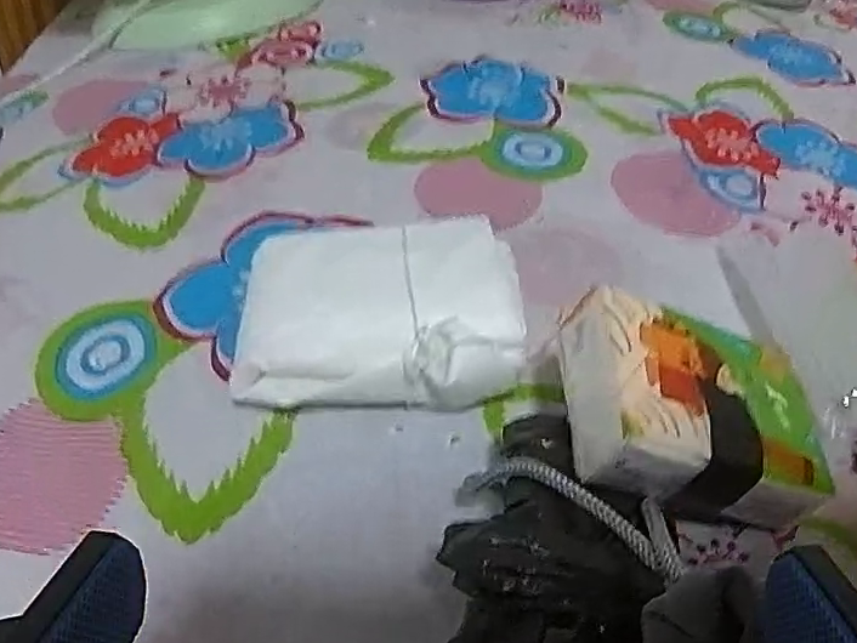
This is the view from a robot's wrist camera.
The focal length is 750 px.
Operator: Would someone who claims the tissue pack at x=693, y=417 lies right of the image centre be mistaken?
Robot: No.
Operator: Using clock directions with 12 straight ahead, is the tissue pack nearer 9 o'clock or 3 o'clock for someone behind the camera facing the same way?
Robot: 3 o'clock.
